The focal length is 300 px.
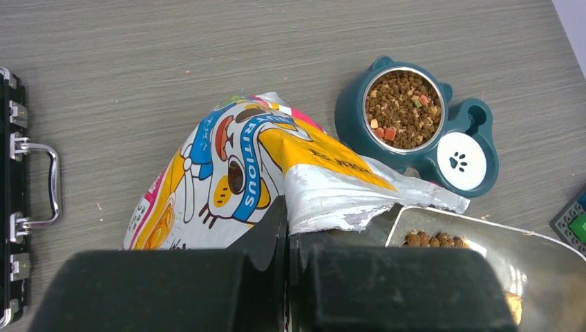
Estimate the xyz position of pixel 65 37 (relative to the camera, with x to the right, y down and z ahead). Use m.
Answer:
(-0.320, -0.182, 0.416)

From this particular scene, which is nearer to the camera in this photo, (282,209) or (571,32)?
(282,209)

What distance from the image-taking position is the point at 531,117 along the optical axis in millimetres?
525

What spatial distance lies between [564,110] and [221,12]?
630 millimetres

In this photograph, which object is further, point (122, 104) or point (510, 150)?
point (510, 150)

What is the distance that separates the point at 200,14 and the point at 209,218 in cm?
39.7

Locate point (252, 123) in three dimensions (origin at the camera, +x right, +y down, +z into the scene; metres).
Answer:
(-0.023, -0.025, 0.173)

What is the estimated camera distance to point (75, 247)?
0.36 metres

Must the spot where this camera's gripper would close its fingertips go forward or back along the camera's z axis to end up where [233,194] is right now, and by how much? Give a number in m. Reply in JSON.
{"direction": "forward", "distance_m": 0.021}

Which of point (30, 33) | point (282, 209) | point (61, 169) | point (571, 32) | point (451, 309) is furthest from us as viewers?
point (571, 32)

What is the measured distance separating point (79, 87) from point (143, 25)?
12.9 cm

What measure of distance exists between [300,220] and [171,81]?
39.5 cm

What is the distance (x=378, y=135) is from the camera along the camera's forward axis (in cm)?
40.6

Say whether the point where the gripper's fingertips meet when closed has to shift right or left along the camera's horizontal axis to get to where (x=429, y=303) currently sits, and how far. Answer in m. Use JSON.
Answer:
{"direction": "right", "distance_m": 0.017}

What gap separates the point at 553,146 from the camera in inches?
20.51

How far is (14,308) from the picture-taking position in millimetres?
317

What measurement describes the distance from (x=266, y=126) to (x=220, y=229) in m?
0.06

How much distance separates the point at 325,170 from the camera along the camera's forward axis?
5.08 inches

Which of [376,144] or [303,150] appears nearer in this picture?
[303,150]

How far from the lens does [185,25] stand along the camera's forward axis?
451 mm

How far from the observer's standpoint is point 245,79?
0.45 meters

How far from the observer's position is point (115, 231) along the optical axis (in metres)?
0.38

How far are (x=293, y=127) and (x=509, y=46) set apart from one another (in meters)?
0.59

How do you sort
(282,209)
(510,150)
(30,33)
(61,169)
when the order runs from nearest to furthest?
(282,209), (61,169), (30,33), (510,150)

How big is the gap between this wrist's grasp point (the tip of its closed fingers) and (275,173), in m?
0.02

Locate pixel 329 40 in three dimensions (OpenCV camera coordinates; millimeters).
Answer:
(61, -207, 488)

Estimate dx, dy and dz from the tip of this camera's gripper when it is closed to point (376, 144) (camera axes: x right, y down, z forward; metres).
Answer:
(0.116, -0.048, 0.253)
